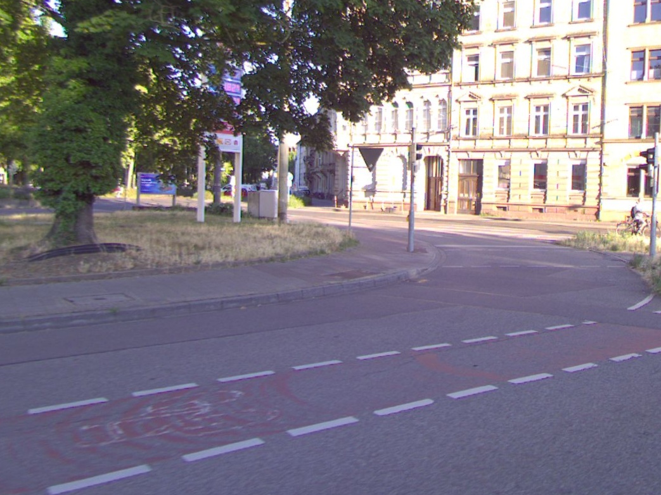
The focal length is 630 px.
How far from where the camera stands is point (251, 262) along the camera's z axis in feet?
43.1

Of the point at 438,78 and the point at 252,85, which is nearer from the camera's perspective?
the point at 252,85

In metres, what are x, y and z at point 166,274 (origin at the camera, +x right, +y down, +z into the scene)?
(-2.74, 0.43, 11.24)

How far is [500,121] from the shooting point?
42.5 m

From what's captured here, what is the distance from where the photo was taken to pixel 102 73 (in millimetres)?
11844

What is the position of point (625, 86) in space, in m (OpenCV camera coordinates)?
(18.20, -9.55, 36.38)

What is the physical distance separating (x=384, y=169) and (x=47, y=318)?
41082mm

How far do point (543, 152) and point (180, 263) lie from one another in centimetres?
3324

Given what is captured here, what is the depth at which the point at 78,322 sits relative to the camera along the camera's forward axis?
328 inches

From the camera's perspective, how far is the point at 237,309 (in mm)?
9128

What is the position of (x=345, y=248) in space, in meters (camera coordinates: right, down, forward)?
(0.42, 0.02, 16.65)

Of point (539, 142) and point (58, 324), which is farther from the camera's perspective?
point (539, 142)

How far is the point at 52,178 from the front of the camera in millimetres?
11775

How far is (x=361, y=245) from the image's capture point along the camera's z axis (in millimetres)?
17897

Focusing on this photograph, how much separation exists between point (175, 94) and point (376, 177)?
32.3m

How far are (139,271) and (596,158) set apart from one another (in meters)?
33.8

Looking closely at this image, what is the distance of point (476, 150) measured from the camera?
43076mm

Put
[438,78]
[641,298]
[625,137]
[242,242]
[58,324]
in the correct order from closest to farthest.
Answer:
[58,324], [641,298], [242,242], [625,137], [438,78]

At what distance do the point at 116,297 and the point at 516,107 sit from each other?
120 ft

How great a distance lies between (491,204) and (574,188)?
19.4 ft

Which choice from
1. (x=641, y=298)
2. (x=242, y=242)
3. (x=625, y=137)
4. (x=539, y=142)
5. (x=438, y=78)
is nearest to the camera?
(x=641, y=298)

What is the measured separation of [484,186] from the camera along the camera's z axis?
4282 cm

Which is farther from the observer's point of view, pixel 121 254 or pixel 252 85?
pixel 252 85
